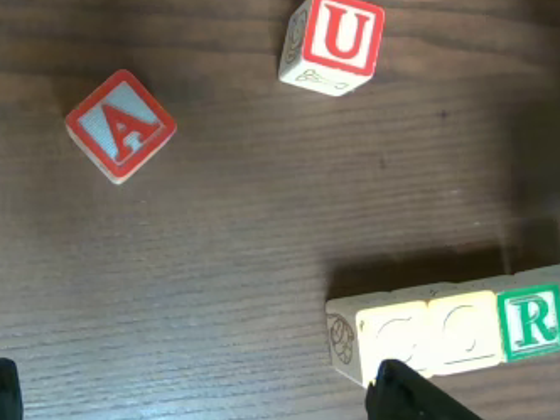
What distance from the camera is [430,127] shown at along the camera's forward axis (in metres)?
0.263

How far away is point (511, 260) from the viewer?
0.898 feet

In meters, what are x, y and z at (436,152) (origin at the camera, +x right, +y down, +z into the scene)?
(0.069, -0.026, 0.263)

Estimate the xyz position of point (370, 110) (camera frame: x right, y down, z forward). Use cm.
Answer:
(3.9, -4.5, 25.3)

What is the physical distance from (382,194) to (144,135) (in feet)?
0.373

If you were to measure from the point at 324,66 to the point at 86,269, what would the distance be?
0.123m

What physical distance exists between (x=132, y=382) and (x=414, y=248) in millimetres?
136

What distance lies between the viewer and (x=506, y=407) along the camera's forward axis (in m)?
0.271

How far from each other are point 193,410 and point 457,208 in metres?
0.149

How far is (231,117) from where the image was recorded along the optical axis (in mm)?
233

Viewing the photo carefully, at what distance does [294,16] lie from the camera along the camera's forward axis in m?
0.236

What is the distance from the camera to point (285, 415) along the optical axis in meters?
0.237

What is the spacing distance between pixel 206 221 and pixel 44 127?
77 millimetres

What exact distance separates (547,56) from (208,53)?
0.166 meters

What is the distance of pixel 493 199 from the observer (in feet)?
0.891

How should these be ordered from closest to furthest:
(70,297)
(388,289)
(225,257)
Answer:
1. (70,297)
2. (225,257)
3. (388,289)

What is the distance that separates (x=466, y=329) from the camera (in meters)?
0.230

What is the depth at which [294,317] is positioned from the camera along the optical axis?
0.239 metres

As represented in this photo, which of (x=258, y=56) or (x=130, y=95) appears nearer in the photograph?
(x=130, y=95)

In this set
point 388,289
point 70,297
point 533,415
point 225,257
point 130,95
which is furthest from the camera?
point 533,415

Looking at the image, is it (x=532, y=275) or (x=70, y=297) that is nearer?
(x=70, y=297)

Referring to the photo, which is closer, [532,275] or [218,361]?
[218,361]

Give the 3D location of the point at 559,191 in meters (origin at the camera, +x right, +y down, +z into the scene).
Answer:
(0.130, -0.009, 0.283)
